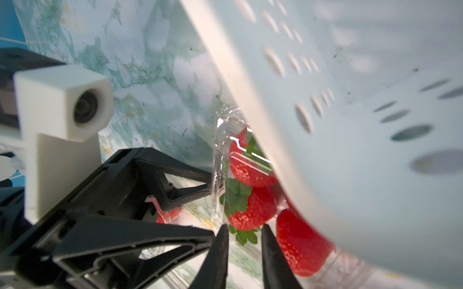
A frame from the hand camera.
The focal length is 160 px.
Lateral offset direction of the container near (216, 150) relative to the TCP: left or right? Left
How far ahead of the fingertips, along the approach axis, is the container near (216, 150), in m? Approx. 0.068 m
